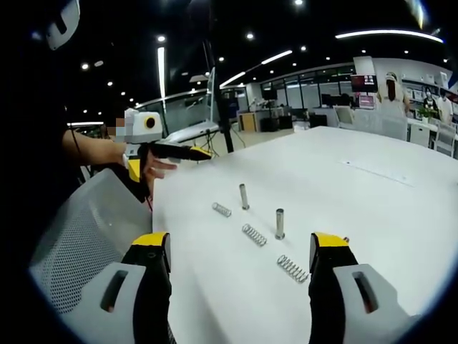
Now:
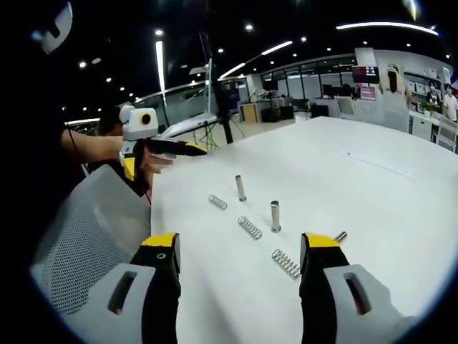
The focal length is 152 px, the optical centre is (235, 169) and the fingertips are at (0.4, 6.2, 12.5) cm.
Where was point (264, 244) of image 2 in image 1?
[268, 251]
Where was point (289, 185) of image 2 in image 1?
[290, 193]
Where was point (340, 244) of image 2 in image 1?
[348, 244]
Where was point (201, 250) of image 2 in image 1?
[205, 257]
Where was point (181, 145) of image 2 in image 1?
[185, 149]
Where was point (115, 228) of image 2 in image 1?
[115, 232]
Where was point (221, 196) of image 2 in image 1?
[225, 204]
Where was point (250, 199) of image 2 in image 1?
[253, 207]
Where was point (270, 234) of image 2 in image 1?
[275, 241]
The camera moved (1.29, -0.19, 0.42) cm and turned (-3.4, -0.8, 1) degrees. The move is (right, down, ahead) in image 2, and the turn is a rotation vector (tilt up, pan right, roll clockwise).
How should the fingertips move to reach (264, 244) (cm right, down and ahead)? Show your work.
In image 1: (268, 251)
Lens distortion: too large to triangulate
Depth by eye ≈ 20.9 cm
Right of the camera ≈ 4.4 cm
Down from the camera ≈ 11.5 cm
Offset = (right, down, depth) − fingertips = (4.4, 11.5, 20.9) − (0.4, 6.2, 12.5) = (4.0, 5.3, 8.4) cm
Would closing now pinch that exact spot? no
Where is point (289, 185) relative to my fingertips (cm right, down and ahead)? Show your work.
In image 1: (290, 193)
Lens distortion: small
Corrected for the turn = (290, 193) rotated by (3.4, 0.8, -1) degrees = (292, 183)
Disparity in x = 292 − 289 = 3 px, too small to triangulate
Depth by eye ≈ 33.8 cm
Right of the camera ≈ 12.7 cm
Down from the camera ≈ 3.7 cm
Offset = (right, down, depth) − fingertips = (12.7, 3.7, 33.8) − (0.4, 6.2, 12.5) = (12.3, -2.5, 21.3) cm
Would closing now pinch that exact spot? no
